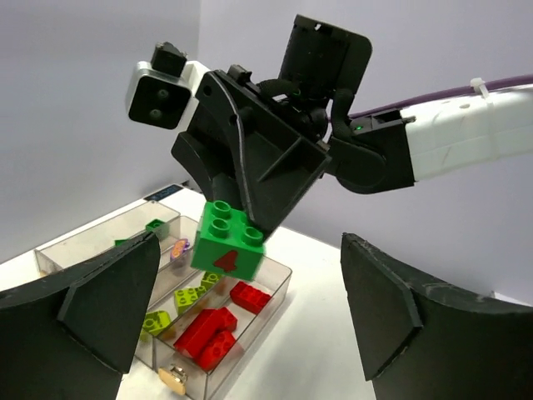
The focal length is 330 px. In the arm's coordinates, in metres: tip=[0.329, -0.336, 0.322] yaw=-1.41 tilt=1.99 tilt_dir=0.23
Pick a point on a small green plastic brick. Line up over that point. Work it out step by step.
Small green plastic brick: pixel (228, 245)
Going straight down, the gripper lands at: (247, 245)
Offset right in the picture: about -0.009 m
Offset up in the picture: about -0.003 m
Picture right, in the arm's axes = (cos(yaw), sin(yaw)) = (cos(-1.41), sin(-1.41)) = (0.160, -0.987)
Picture up, in the arm's axes = (-sin(yaw), cos(yaw)) = (0.987, 0.160)
Move = offset right * picture right + offset up * picture up = -0.009 * (0.160, -0.987) + (-0.003) * (0.987, 0.160) = (-0.004, 0.008) m
New position = tip + move = (0.329, -0.336) + (-0.004, 0.008) = (0.325, -0.328) m
Distance to move = sqrt((-0.004)^2 + 0.008^2) = 0.009 m
Lined up to begin with (within 0.02 m)? 0.009 < 0.02, so yes
